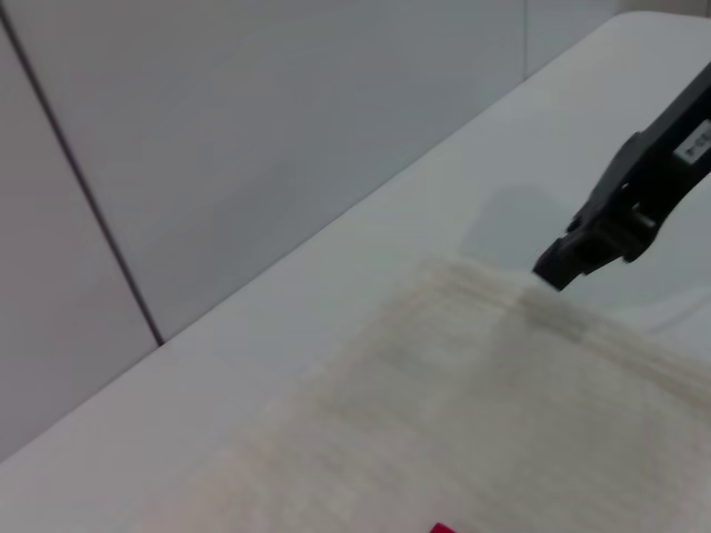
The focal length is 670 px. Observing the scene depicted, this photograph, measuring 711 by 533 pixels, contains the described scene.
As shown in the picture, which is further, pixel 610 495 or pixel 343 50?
pixel 343 50

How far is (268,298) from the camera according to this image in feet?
1.489

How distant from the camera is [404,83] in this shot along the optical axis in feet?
1.650

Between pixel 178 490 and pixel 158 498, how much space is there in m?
0.011

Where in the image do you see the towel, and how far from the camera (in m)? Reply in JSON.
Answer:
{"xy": [444, 422], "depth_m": 0.349}

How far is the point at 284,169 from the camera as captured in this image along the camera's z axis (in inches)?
17.72

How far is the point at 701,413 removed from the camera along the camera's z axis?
0.326 metres

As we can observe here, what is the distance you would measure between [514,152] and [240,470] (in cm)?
32.8

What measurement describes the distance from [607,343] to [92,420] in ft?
0.967

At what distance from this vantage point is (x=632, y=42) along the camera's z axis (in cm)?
64.0

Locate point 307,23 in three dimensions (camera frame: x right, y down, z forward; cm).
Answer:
(-2.5, -15.1, 41.9)

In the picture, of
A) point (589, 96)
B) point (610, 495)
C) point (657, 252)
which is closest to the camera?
point (610, 495)

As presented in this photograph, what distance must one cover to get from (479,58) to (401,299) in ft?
0.796

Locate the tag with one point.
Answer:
(442, 529)

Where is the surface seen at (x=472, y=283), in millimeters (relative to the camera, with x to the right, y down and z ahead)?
(78, 9, 425)

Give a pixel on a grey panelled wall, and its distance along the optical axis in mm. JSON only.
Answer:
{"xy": [279, 133], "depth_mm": 434}

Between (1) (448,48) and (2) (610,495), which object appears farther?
(1) (448,48)

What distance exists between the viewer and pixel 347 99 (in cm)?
46.6

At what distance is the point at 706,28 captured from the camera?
0.635 m

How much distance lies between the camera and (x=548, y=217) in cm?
46.4
